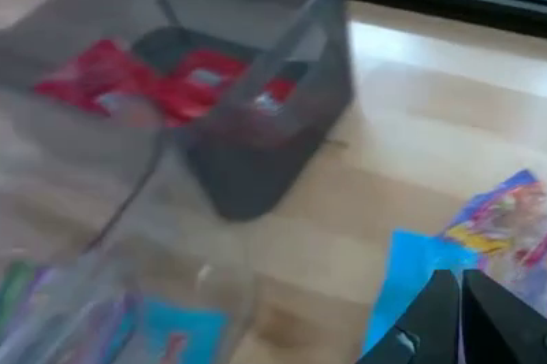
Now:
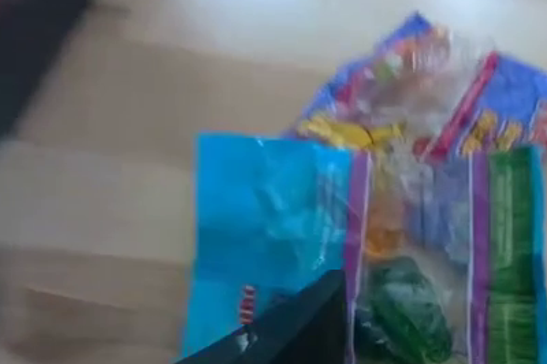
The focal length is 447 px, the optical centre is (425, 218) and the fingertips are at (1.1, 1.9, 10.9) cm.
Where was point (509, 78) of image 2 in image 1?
out of view
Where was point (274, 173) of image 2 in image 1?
[430, 259]
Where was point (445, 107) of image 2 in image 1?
[538, 233]
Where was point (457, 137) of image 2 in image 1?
[544, 253]
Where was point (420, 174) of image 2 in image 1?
[518, 273]
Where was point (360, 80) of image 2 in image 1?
[486, 208]
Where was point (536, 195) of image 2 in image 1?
out of view
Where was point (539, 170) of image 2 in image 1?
out of view
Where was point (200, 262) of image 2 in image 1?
[378, 304]
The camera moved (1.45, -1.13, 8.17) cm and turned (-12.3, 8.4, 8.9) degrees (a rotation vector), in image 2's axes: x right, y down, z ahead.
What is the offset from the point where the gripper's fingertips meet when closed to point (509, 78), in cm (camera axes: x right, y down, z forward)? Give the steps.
In image 1: out of view, so can't triangulate
Depth ≈ 14.5 cm
Right of the camera = (x − centre x) × depth ÷ focal length = (509 − 425) × 14.5 ÷ 447 = 2.7 cm
Down from the camera = (y − centre y) × depth ÷ focal length = (78 − 218) × 14.5 ÷ 447 = -4.5 cm
From the fingertips = (right, down, depth) − fingertips = (2.7, -4.5, 14.5) − (1.1, 1.9, 10.9) = (1.6, -6.4, 3.6) cm
If I closed now, would that point be between the fingertips? no
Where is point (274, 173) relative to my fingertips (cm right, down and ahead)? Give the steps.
In image 1: (430, 259)
Lens distortion: small
With the camera's turn undone = (430, 259) rotated by (12.3, -8.4, -8.9) degrees = (363, 167)
Shift in x = 363 − 274 = 89 px
Pixels from centre = 363 − 425 = -62 px
Depth = (focal length × move right − pixels from centre × move ahead) ÷ shift = (447 × 1.45 − (-62) × 8.17) ÷ 89 = (648.15 − (-506.54)) ÷ 89 = 1154.69 ÷ 89 = 13.0 cm
Right of the camera = (x − centre x) × depth ÷ focal length = (274 − 425) × 13.0 ÷ 447 = -4.4 cm
Down from the camera = (y − centre y) × depth ÷ focal length = (173 − 218) × 13.0 ÷ 447 = -1.3 cm
From the fingertips = (right, down, depth) − fingertips = (-4.4, -1.3, 13.0) − (1.1, 1.9, 10.9) = (-5.5, -3.2, 2.1) cm
If I closed now, would that point be between the fingertips? no
